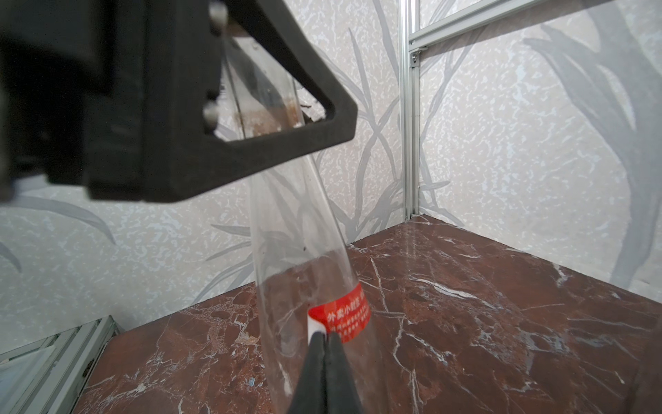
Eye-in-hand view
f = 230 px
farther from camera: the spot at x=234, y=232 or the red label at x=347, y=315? The spot at x=234, y=232 is the more distant one.
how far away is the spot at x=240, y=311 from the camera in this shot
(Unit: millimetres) 397 millimetres from the camera.
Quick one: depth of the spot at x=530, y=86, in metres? 0.386 metres, roughly.
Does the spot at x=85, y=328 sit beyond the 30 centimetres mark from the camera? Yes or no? yes
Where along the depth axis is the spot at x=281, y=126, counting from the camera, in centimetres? Roughly 9.4 centimetres.
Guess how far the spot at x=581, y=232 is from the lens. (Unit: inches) Estimated at 14.6 inches.
